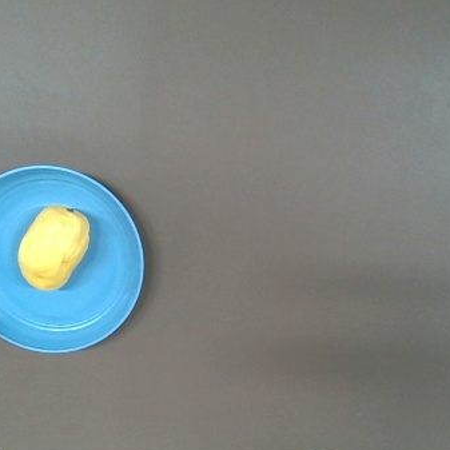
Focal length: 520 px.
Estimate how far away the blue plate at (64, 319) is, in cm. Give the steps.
True size ≈ 19.9 cm
Edges: (48, 166), (48, 351)
Size in pixels = 351 − 166 = 185 px
Depth = focal length × true size / size in pixels = 520 × 19.9 / 185 = 55.9 cm
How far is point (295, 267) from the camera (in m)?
0.563
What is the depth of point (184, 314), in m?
0.575
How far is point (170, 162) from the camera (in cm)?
53.8
